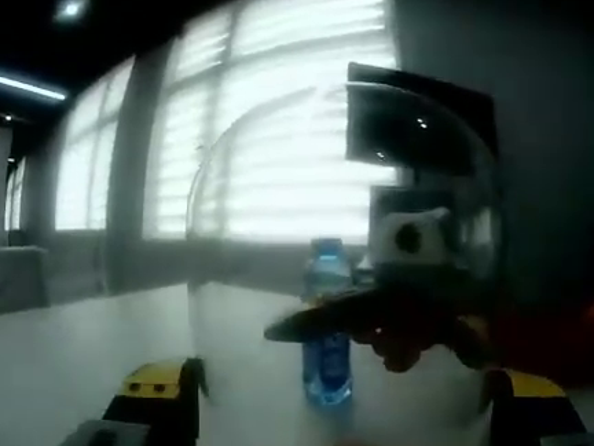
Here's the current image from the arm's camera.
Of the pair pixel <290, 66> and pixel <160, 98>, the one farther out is pixel <160, 98>.
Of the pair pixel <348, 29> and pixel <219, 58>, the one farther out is pixel <219, 58>.
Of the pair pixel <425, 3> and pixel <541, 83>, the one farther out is pixel <425, 3>.
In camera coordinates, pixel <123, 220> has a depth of 2.08 meters.
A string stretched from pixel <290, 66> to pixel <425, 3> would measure 0.92 meters.
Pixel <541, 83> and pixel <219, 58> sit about 2.03 meters from each other.
